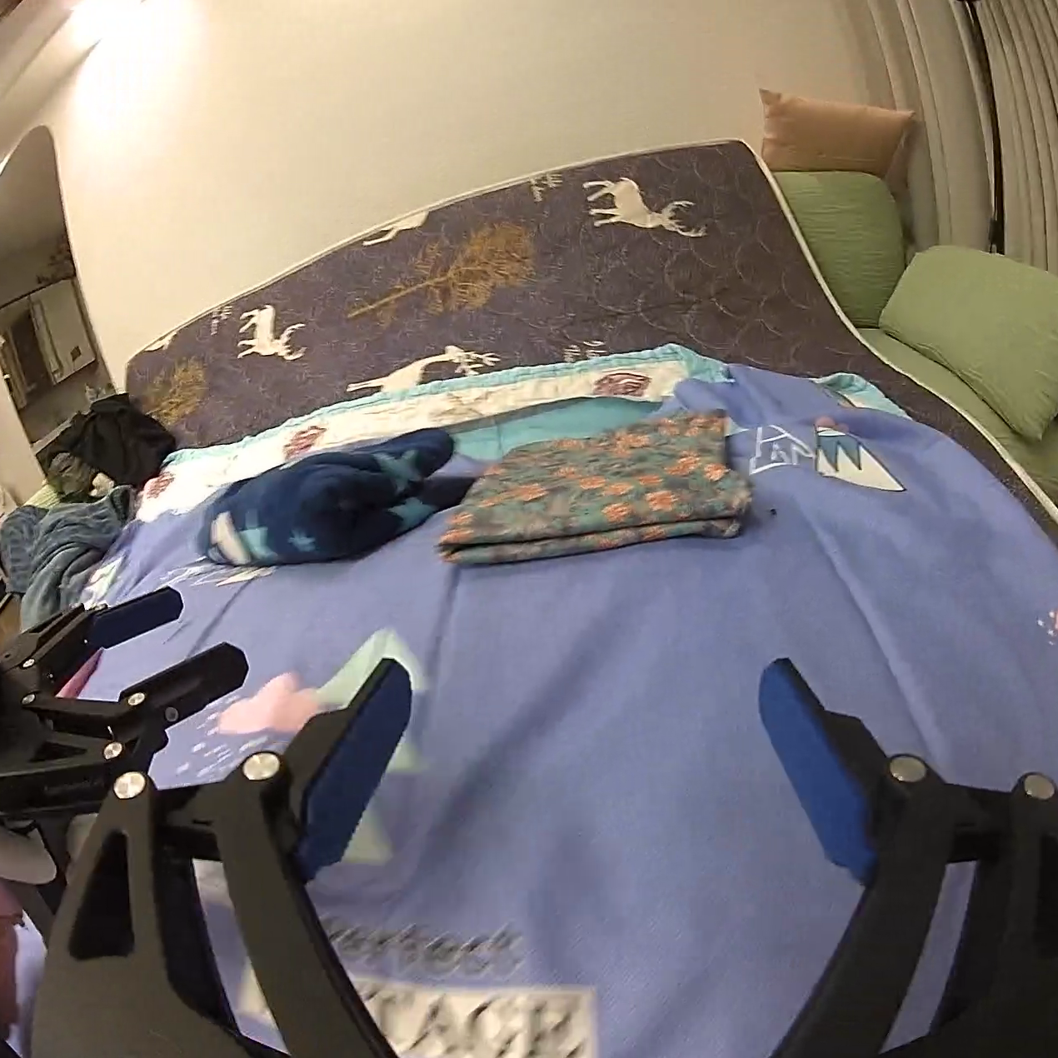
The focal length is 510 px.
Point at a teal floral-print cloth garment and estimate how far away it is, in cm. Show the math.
Pixel: (649, 480)
Opposite edges: (462, 502), (736, 471)
Apparent span = √((736 - 462)² + (502 - 471)²) = 276 px
Actual span ≈ 21.3 cm
Distance = focal length × actual span / apparent span = 510 × 21.3 / 276 = 39.4 cm
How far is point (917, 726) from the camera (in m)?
0.206
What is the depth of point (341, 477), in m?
0.401
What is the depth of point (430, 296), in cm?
102.4
